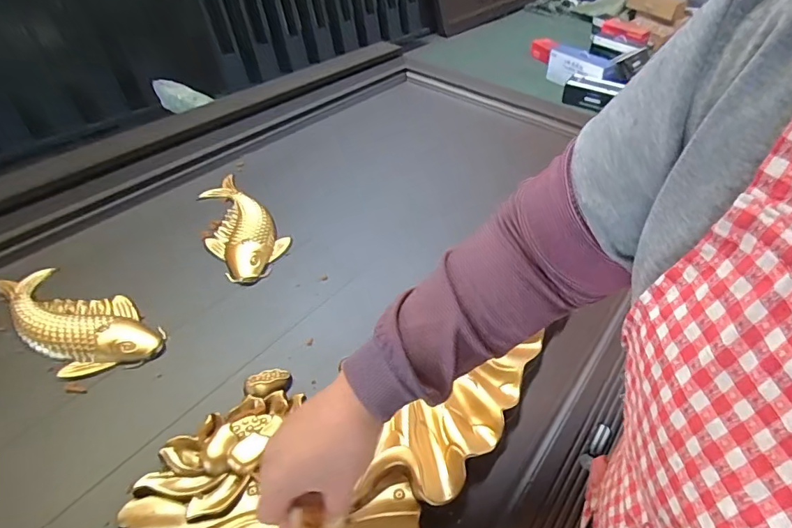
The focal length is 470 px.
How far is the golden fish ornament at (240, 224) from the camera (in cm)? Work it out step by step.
Opposite edges: (200, 193), (266, 274)
True size: about 16.7 cm
Size in pixels = sqrt((266 - 200)^2 + (274 - 193)^2) = 104 px
Depth = focal length * true size / size in pixels = 470 * 16.7 / 104 = 75.5 cm
